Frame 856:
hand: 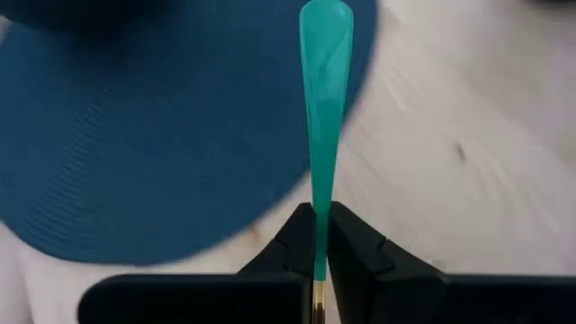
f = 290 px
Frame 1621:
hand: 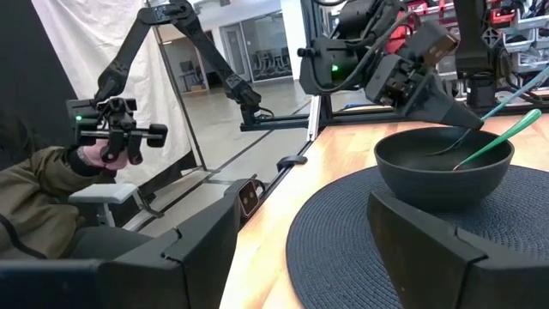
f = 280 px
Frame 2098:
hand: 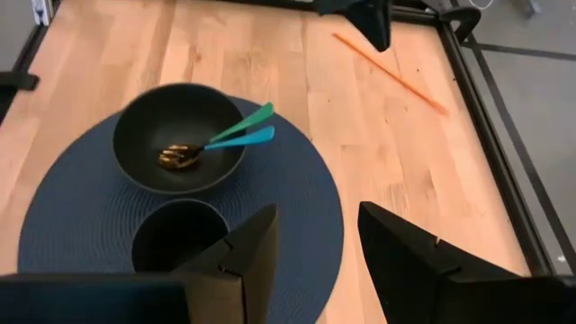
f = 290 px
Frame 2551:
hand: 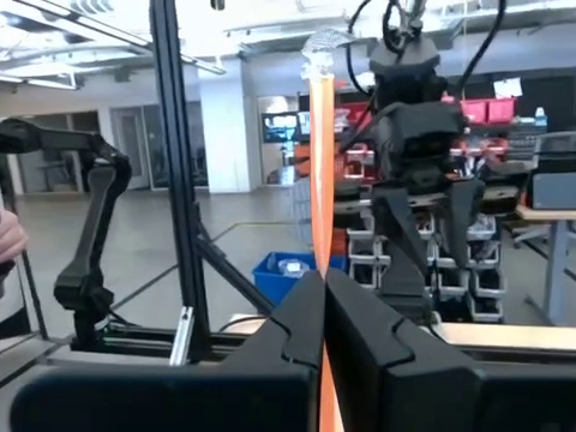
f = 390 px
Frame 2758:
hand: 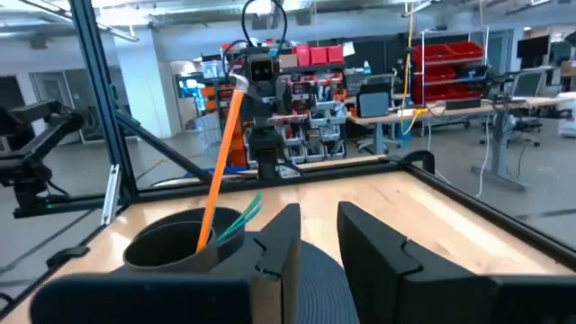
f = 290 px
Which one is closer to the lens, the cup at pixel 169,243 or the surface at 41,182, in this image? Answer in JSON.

{"estimate": "cup at pixel 169,243"}

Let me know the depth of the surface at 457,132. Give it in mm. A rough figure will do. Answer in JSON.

{"estimate_mm": 4648}

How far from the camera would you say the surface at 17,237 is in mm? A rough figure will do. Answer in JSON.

{"estimate_mm": 2521}

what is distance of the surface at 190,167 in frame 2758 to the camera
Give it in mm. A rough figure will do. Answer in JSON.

{"estimate_mm": 735}

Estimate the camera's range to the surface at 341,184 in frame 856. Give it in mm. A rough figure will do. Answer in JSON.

{"estimate_mm": 182}

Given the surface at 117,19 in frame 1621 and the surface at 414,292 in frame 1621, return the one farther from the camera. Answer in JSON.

{"estimate": "surface at 117,19 in frame 1621"}

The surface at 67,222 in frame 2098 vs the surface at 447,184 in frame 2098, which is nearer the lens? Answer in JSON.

{"estimate": "surface at 67,222 in frame 2098"}

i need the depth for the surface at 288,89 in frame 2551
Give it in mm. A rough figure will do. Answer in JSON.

{"estimate_mm": 5192}

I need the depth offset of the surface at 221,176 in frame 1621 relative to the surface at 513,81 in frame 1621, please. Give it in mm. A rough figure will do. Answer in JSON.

{"estimate_mm": 2103}

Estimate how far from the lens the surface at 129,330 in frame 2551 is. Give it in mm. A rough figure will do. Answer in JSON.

{"estimate_mm": 786}

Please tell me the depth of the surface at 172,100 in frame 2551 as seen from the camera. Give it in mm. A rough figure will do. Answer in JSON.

{"estimate_mm": 615}

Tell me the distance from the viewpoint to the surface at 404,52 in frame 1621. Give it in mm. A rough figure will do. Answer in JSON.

{"estimate_mm": 357}

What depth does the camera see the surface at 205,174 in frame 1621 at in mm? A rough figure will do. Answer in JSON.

{"estimate_mm": 2773}

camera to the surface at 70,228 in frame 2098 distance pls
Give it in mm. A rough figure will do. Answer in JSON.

{"estimate_mm": 336}

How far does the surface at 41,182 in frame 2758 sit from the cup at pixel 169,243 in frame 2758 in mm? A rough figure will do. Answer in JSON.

{"estimate_mm": 669}

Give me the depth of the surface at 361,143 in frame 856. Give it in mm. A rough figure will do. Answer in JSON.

{"estimate_mm": 186}

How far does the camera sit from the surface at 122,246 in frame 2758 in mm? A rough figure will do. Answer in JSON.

{"estimate_mm": 530}

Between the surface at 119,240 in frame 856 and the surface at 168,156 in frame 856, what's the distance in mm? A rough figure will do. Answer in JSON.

{"estimate_mm": 68}

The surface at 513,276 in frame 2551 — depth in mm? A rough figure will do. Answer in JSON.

{"estimate_mm": 3077}

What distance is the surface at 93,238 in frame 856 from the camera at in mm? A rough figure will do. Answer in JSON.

{"estimate_mm": 211}

